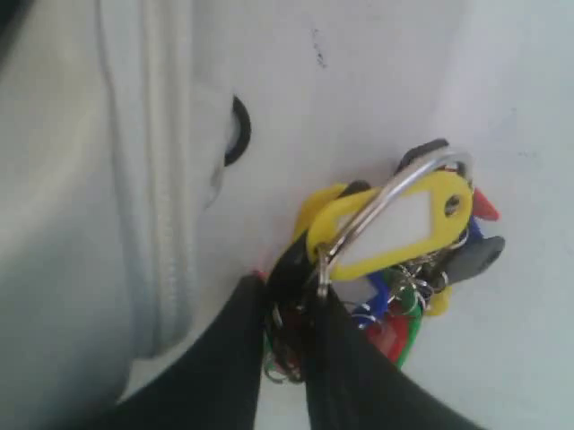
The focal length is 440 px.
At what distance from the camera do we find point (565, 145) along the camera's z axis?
19.7 centimetres

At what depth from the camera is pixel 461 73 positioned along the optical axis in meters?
0.193

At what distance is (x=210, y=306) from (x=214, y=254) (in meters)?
0.023

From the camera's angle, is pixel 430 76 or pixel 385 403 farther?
pixel 430 76

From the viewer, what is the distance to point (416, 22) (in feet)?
0.624

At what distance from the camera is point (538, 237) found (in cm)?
19.8

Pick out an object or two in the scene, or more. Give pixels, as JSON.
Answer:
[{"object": "key tags", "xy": [395, 225]}]

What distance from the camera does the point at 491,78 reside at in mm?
193

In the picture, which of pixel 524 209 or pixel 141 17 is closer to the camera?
pixel 141 17

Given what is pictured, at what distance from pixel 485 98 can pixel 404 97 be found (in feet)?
0.116

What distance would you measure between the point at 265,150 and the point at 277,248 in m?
0.043

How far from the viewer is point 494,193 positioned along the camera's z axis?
0.644 ft

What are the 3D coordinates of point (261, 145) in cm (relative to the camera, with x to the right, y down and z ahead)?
(-1.0, -2.2, 19.0)

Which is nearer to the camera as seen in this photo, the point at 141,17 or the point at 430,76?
the point at 141,17

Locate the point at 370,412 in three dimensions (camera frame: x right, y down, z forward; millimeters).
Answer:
(12, 31, 63)

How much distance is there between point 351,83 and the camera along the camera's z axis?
7.50 inches

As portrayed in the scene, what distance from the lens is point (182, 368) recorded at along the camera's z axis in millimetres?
74

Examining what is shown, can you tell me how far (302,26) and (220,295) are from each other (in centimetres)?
12.1
